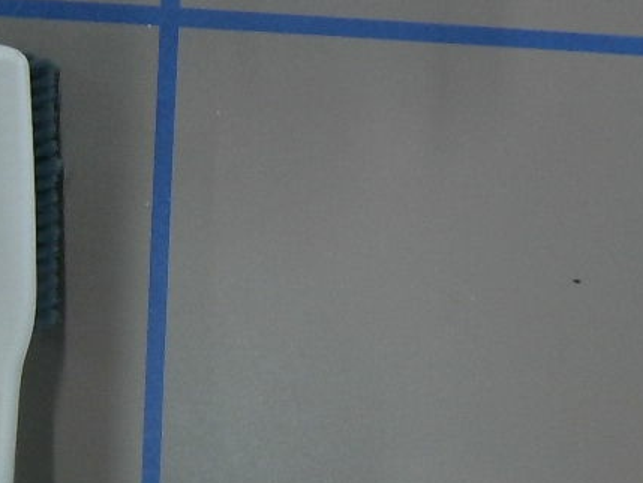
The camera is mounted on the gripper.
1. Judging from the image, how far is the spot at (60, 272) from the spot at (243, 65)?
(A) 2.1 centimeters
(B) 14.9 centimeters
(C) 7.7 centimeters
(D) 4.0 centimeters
(B)
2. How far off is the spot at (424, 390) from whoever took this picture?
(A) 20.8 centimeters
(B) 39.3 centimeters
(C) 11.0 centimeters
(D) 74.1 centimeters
(B)
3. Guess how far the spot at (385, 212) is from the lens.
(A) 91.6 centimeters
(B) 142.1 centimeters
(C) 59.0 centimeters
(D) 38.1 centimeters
(D)
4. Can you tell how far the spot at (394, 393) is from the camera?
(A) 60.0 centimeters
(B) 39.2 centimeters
(B)
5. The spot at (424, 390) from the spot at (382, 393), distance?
2.4 centimeters
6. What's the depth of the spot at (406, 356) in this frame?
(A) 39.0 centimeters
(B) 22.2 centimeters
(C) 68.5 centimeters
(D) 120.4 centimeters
(A)
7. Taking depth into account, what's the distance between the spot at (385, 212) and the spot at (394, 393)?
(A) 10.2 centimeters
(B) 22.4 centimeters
(A)
